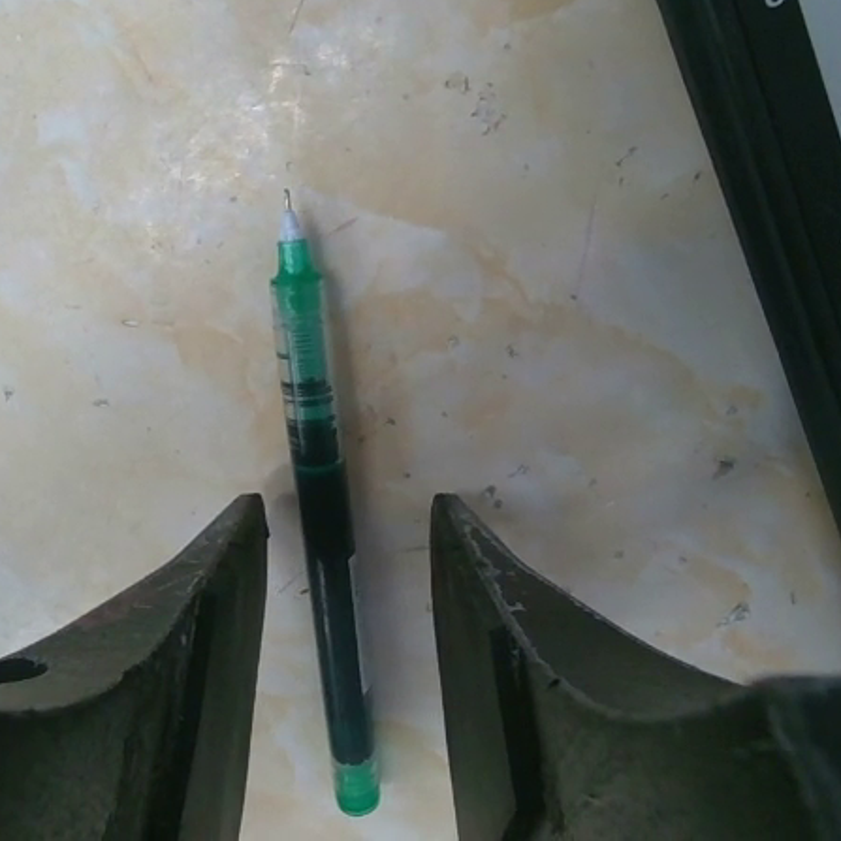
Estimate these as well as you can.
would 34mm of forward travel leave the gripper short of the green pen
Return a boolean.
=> False
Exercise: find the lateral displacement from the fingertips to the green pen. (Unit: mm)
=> Left: 8mm.
